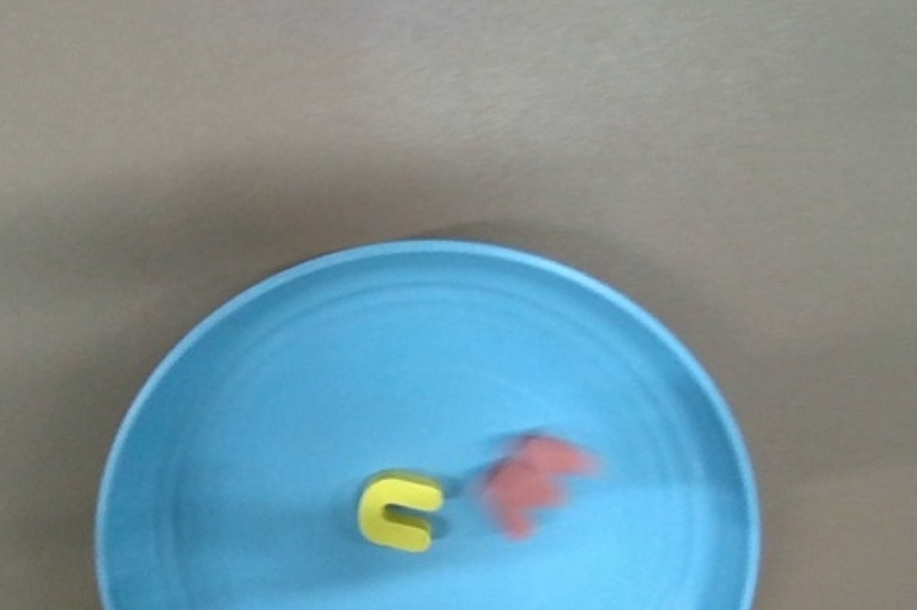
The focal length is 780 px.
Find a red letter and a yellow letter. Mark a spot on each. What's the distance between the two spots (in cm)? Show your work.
Red letter: pixel (532, 478), depth ≈ 24.1 cm
Yellow letter: pixel (390, 508), depth ≈ 24.4 cm
Difference across the image ≈ 4.5 cm
Depth difference = 24.4 − 24.1 = 0.3 cm
Total distance = √(difference across the image² + depth difference²) = √(4.5² + 0.3²) = 4.5 cm
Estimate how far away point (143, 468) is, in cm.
22.5
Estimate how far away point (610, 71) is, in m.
0.21
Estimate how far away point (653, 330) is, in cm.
20.8
